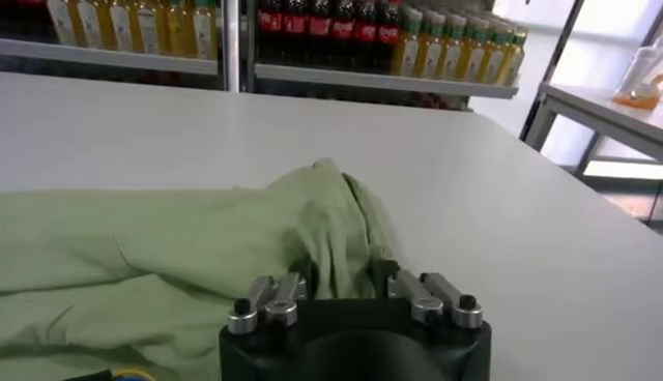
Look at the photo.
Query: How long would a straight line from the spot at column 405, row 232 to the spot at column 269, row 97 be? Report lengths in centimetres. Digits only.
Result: 35.5
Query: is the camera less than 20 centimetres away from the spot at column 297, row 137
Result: nope
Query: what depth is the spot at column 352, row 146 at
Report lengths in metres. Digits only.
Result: 0.432
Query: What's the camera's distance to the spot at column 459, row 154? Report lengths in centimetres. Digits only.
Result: 45.7
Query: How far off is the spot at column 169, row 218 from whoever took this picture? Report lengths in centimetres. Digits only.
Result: 25.4
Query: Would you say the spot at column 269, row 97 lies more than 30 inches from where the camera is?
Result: nope
